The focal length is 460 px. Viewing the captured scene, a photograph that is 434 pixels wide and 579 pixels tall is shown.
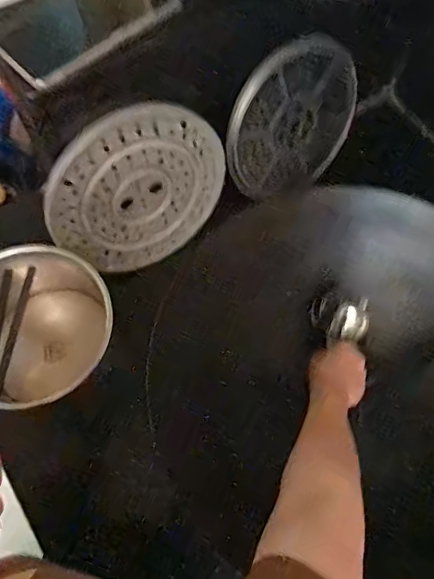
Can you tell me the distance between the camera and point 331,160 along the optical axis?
692 mm

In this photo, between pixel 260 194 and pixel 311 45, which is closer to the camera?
pixel 311 45

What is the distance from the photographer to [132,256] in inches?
24.19

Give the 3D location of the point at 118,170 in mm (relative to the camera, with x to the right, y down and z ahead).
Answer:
(-108, -131, 508)

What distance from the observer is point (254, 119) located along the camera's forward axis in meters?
0.566

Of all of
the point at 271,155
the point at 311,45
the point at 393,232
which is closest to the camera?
the point at 311,45

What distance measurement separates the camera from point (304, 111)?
605 mm

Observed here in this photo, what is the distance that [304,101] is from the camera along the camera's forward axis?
0.594m

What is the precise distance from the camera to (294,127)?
615 mm

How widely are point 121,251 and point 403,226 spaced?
1.328 ft

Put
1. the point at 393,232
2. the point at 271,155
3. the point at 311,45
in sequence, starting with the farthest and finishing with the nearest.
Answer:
the point at 393,232, the point at 271,155, the point at 311,45

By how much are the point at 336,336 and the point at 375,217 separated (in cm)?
18.8

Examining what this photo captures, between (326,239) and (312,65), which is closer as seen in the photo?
(312,65)

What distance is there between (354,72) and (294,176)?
0.152 metres

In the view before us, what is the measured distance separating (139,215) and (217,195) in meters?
0.109

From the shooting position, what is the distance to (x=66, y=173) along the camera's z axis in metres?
0.467

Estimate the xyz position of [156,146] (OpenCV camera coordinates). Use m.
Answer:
(-0.067, -0.159, 0.514)

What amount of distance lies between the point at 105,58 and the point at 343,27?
29.4 centimetres

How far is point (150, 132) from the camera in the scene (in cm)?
49.6

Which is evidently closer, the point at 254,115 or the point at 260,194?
the point at 254,115

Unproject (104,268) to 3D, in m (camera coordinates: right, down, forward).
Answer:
(-0.144, -0.027, 0.594)

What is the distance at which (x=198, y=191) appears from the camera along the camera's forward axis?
59.9 cm

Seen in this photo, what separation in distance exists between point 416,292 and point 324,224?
0.172 metres
